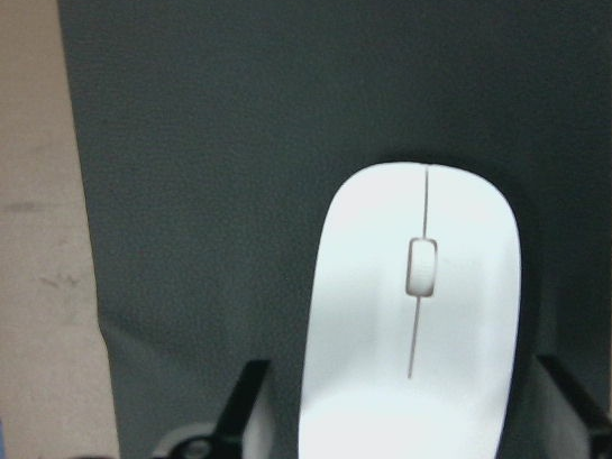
[request] how do i move the hand so it points straight at the mouse, left/right and up/down
Give it in inches.
[reply] 0.1 inches to the right; 0.8 inches up
